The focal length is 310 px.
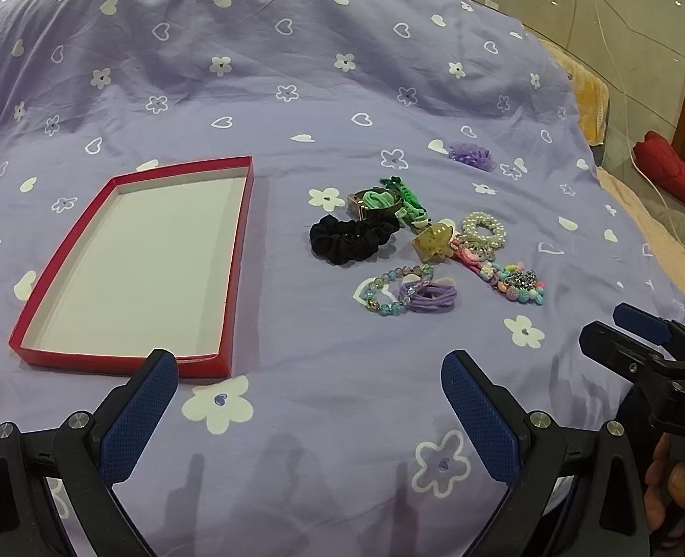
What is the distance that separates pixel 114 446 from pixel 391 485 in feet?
0.47

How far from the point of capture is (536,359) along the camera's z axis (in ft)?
0.71

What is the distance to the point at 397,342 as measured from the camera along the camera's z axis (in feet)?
0.74

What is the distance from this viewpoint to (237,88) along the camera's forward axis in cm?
48.1

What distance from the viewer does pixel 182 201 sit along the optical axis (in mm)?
340

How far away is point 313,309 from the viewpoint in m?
0.24

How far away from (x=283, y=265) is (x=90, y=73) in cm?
55.5

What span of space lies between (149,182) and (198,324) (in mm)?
260

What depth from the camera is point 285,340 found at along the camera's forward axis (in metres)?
0.22

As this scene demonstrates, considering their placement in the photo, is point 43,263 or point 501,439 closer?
point 501,439

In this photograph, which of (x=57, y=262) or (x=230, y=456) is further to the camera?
(x=57, y=262)

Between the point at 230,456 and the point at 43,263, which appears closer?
the point at 230,456

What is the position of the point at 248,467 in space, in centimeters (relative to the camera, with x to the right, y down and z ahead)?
(-4.7, 10.2, 14.1)

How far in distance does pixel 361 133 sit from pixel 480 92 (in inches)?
13.15

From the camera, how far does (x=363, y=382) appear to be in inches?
7.55

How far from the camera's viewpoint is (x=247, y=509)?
0.410ft

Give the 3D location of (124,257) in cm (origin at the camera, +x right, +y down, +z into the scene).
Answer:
(-22.3, -1.9, 26.8)
